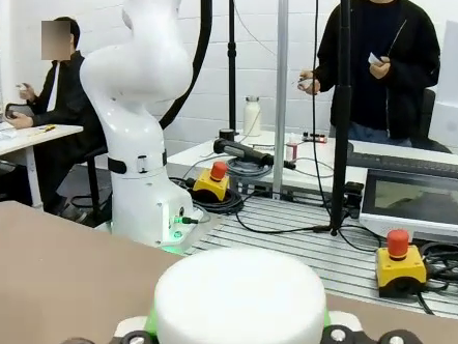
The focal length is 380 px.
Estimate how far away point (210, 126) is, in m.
2.83
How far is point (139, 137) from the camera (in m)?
0.66
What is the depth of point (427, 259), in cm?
65.0
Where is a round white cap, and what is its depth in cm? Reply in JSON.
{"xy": [239, 312], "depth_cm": 9.9}
